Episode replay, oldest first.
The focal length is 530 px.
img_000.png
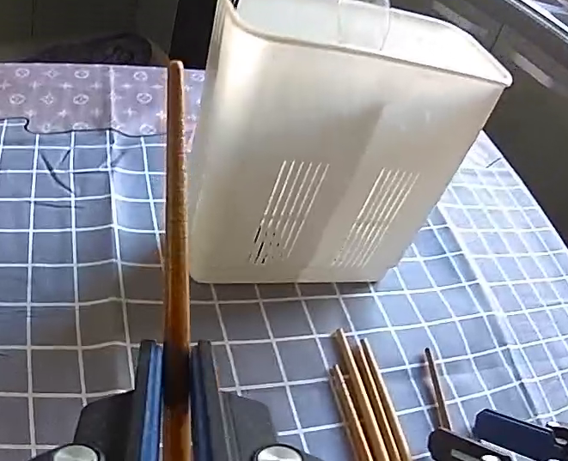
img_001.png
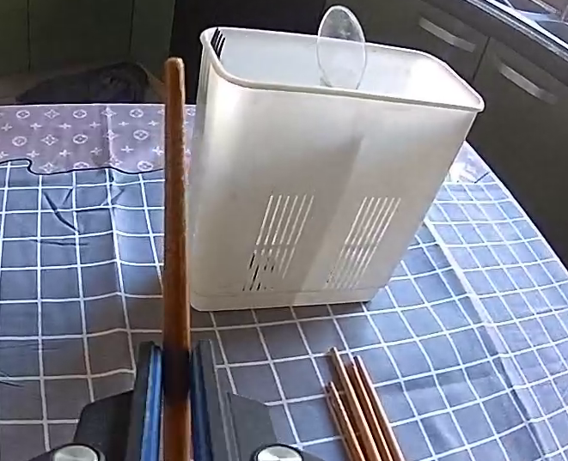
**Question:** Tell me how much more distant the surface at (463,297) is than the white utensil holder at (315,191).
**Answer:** 11.8 centimetres

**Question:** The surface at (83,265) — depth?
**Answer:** 32.1 centimetres

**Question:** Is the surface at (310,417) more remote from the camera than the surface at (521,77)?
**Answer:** nope

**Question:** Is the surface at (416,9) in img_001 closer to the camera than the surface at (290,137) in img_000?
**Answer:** nope

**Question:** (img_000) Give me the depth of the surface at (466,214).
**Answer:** 43.5 centimetres

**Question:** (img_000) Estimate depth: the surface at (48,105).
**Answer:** 38.1 centimetres

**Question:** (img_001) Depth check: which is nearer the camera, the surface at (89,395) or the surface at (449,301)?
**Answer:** the surface at (89,395)

